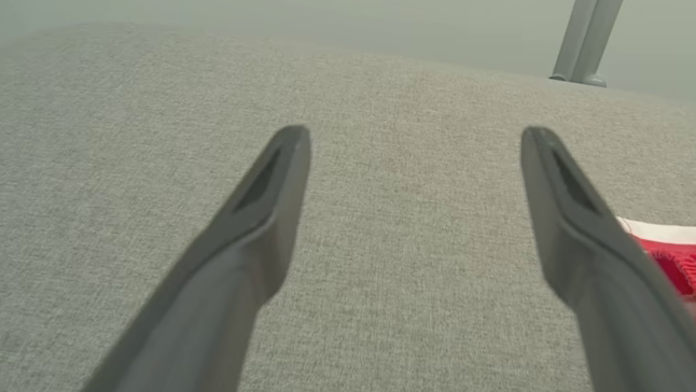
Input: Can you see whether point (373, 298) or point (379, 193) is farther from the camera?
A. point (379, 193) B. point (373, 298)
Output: A
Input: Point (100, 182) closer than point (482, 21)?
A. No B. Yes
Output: B
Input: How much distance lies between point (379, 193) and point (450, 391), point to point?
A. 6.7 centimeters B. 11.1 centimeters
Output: B
